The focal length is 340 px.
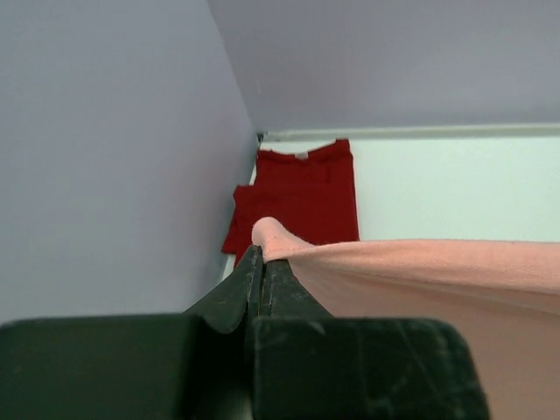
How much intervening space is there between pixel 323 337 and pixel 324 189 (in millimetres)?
576

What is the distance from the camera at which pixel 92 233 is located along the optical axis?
34.1 cm

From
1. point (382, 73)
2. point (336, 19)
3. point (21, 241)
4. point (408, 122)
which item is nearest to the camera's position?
point (21, 241)

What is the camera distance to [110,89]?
0.36 meters

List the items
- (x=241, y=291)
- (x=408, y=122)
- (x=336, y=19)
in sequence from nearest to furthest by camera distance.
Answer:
(x=241, y=291) → (x=336, y=19) → (x=408, y=122)

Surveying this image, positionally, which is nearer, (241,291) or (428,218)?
(241,291)

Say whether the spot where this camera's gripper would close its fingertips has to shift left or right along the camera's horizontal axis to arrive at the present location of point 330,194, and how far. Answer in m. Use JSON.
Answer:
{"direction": "right", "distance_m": 0.088}

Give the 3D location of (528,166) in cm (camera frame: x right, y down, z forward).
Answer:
(42.6, -8.4, 58.8)

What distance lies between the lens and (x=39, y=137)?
0.935 ft

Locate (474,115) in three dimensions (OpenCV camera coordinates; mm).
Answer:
(369, -192, 652)

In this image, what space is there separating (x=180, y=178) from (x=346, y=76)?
36.3 centimetres

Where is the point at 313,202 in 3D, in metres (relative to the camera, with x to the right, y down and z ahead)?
(0.053, -0.021, 0.587)

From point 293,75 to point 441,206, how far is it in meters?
0.36

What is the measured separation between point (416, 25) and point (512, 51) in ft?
0.53

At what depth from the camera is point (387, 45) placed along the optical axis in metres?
0.57

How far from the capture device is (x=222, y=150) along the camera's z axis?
0.62 m

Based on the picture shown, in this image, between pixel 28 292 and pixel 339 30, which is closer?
pixel 28 292

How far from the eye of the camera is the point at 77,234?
0.32m

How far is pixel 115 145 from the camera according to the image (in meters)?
0.37

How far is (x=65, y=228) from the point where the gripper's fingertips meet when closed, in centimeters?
25.2

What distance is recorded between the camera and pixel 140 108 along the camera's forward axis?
40.3 cm

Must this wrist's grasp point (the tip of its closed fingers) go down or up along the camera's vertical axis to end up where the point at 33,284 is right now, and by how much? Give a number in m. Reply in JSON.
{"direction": "down", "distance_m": 0.042}

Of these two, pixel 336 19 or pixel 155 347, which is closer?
pixel 155 347

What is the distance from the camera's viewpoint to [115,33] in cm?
35.9

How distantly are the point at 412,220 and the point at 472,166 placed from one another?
161mm

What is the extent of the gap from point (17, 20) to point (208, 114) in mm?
315

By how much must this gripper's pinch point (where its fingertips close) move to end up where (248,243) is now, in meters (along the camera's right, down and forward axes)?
(-0.050, 0.031, 0.421)
